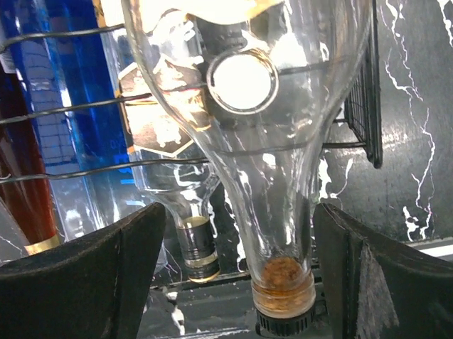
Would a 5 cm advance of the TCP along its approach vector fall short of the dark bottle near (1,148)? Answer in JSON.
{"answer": true}

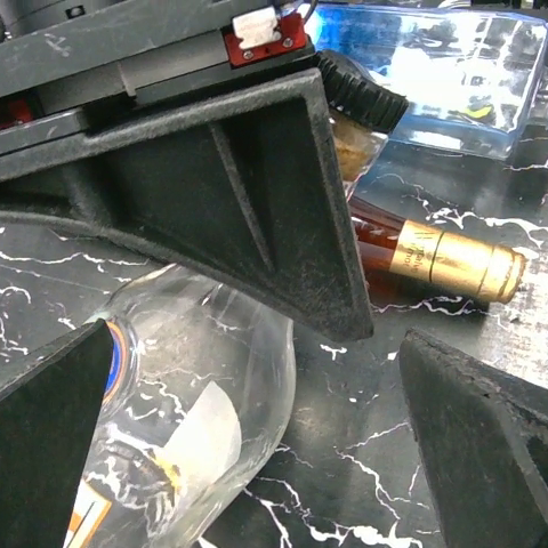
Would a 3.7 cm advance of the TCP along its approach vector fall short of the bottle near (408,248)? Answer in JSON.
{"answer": true}

